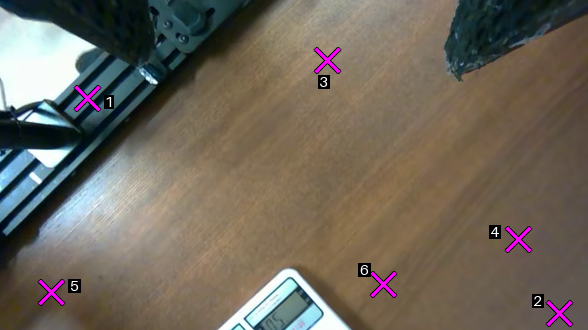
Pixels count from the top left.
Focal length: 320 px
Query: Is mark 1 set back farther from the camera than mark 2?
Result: no
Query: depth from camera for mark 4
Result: 37.3cm
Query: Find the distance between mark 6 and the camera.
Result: 36.2cm
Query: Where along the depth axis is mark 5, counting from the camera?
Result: 33.3cm
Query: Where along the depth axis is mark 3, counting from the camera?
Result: 34.7cm
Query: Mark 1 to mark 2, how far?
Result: 59.1cm
